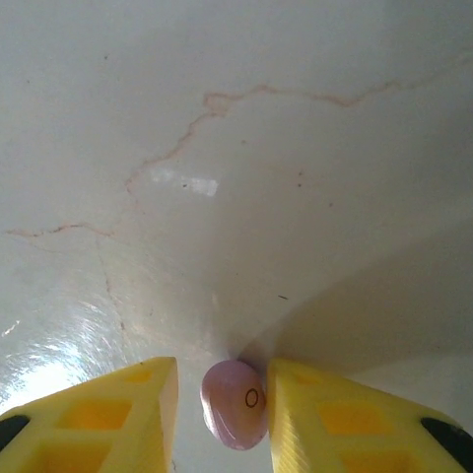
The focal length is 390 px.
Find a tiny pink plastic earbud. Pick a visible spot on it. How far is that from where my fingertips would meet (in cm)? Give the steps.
Where the fingertips would meet: pixel (222, 374), depth ≈ 9.4 cm
Tiny pink plastic earbud: pixel (236, 406), depth ≈ 8.8 cm
Ahead = object depth − fingertip depth = 8.8 − 9.4 = -0.6 cm
Right of the fingertips ≈ 0.3 cm
Down from the fingertips ≈ 0.5 cm
Distance = √(ahead² + right² + down²) = √((-0.6)² + 0.3² + 0.5²) = 0.8 cm
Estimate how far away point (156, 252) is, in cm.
9.0
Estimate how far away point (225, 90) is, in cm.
6.2
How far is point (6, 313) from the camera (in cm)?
14.6
